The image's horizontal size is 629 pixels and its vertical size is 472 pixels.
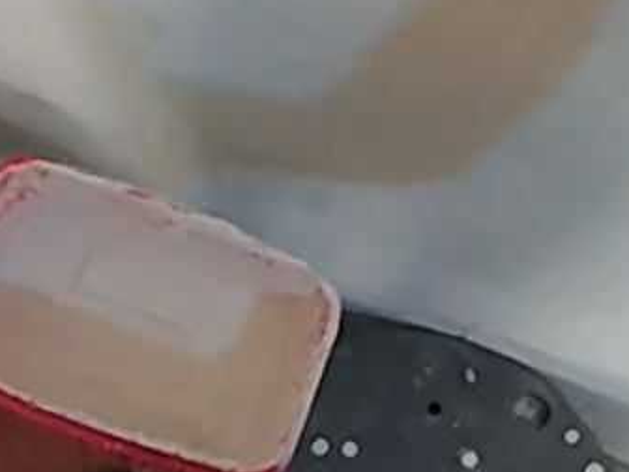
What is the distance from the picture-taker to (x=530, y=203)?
37.71 inches

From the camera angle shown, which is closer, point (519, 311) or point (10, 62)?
point (10, 62)

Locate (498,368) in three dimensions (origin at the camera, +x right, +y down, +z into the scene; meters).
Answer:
(0.200, 0.143, 1.297)

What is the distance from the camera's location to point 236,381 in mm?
550

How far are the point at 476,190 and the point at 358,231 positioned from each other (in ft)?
0.465

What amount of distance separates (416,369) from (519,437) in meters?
0.130

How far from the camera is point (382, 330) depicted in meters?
1.280

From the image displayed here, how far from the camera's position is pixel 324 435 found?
125.1 centimetres

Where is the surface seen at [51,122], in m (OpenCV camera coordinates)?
(-0.237, -0.102, 1.081)

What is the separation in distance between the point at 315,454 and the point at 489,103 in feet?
1.985

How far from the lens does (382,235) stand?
1.062 metres

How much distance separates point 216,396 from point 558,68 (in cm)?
27.3

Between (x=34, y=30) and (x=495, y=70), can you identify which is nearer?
(x=495, y=70)

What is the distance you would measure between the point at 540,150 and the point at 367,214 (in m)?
0.182

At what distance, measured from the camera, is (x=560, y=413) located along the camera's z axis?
128.7 centimetres

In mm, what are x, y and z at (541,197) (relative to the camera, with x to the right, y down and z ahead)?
(180, -30, 949)

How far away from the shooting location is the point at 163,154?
1054 mm

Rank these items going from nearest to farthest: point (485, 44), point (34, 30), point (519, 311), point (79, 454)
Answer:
point (79, 454) < point (485, 44) < point (34, 30) < point (519, 311)

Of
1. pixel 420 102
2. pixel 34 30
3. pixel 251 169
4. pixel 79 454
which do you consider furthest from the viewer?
pixel 251 169

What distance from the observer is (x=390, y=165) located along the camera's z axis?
0.900 m

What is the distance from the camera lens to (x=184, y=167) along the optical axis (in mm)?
1056

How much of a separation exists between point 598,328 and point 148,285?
0.668 m

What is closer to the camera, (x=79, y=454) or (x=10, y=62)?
(x=79, y=454)
